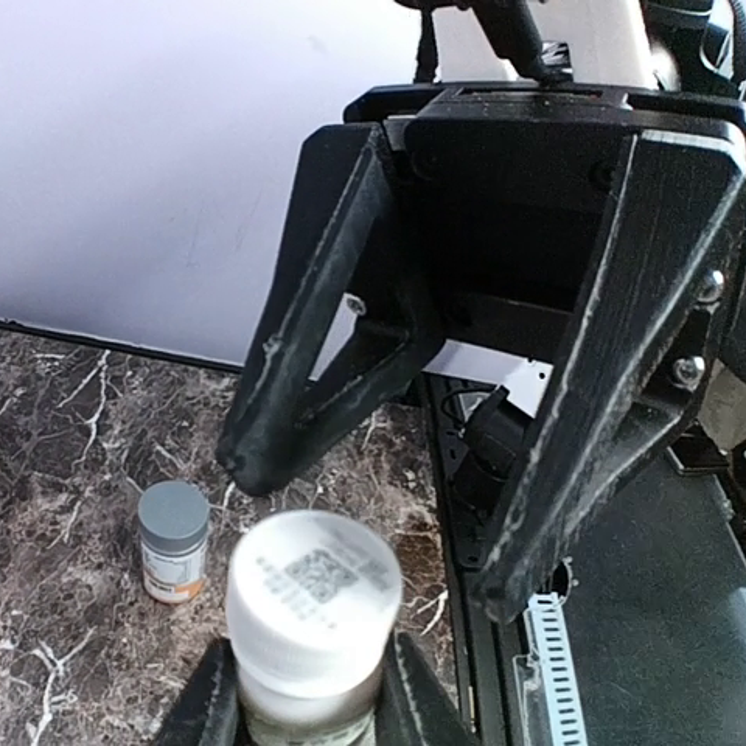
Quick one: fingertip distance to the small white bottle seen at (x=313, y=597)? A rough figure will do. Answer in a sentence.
It's 3 centimeters.
